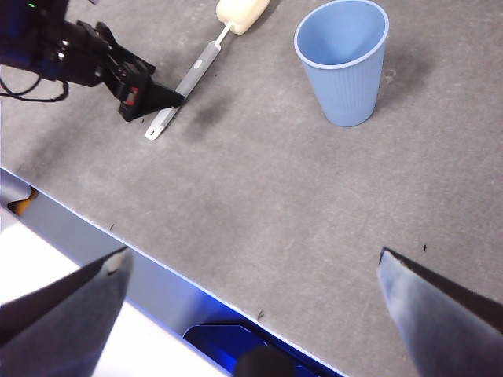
gripper move toward the blue cup at 339,41: Right: 84 mm, up: 80 mm and forward: 273 mm
